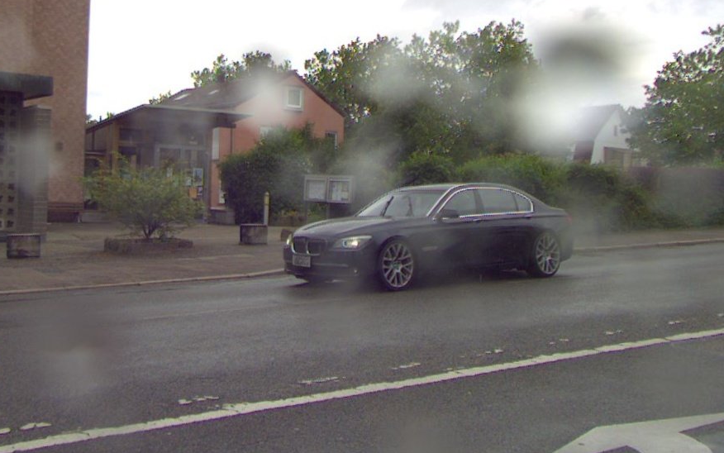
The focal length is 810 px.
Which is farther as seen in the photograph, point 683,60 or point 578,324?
point 683,60

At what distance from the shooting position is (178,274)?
12453 mm

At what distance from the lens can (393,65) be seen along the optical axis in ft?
168

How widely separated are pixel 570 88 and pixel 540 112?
360cm

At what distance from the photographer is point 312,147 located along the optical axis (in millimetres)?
31325

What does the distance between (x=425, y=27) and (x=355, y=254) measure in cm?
5961

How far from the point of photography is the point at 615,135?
76.7m

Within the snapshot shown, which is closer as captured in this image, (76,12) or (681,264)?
(681,264)

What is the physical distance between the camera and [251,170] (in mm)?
29711

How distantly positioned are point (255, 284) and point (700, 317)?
524 centimetres

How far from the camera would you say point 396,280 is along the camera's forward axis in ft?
38.8

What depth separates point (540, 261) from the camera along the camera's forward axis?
1445 cm

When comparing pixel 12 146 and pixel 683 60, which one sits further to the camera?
pixel 683 60

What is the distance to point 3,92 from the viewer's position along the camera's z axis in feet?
63.1

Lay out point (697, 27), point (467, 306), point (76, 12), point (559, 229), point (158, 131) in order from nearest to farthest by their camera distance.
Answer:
point (467, 306) → point (559, 229) → point (76, 12) → point (158, 131) → point (697, 27)

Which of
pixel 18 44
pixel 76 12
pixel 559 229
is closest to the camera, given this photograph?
pixel 559 229

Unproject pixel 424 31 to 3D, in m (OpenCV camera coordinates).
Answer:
(5.00, -15.51, 68.66)

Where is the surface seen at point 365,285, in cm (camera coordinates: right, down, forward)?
(1, 78, 1161)

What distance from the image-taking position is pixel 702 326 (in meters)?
8.37

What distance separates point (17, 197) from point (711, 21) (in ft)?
164

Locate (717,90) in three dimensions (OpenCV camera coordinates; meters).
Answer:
(21.48, -8.26, 54.91)

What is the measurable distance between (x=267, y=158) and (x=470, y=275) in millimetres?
18032

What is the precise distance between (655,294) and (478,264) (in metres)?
3.79
